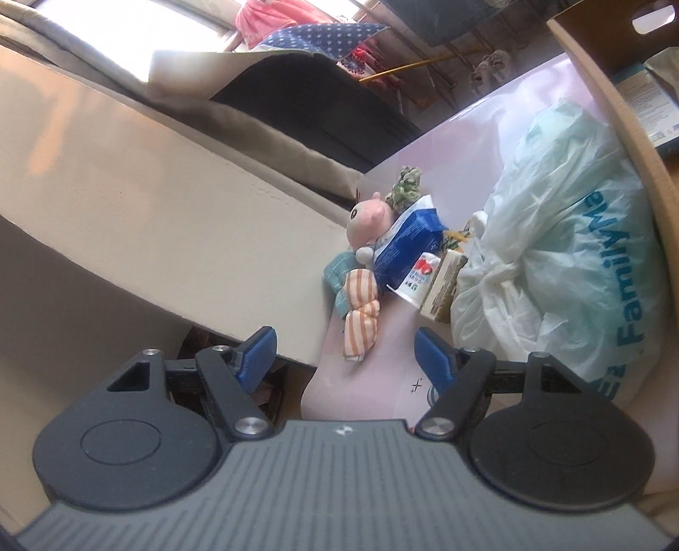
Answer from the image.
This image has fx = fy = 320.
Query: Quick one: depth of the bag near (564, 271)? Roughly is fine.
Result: about 7 in
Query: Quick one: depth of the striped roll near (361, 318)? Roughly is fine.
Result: about 17 in
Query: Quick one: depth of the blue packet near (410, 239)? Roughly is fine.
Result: about 17 in
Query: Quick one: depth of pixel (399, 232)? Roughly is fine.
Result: about 18 in
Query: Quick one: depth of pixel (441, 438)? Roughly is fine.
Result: about 2 in
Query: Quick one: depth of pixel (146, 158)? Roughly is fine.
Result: about 18 in
